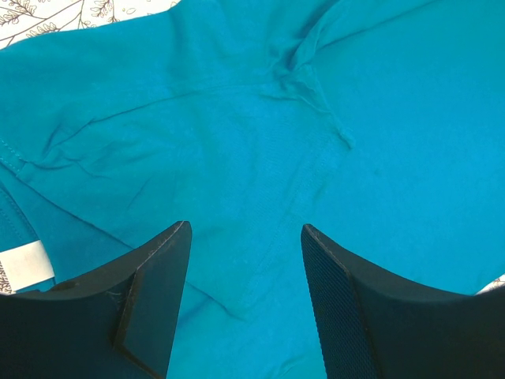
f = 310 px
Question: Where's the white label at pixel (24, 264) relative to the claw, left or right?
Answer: Left

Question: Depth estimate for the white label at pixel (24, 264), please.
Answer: 18.9 centimeters

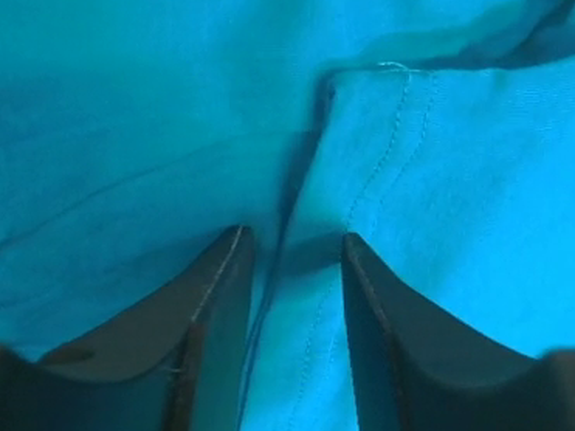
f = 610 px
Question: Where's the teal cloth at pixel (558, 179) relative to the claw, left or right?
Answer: Right

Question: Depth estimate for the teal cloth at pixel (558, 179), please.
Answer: 18.4 centimeters

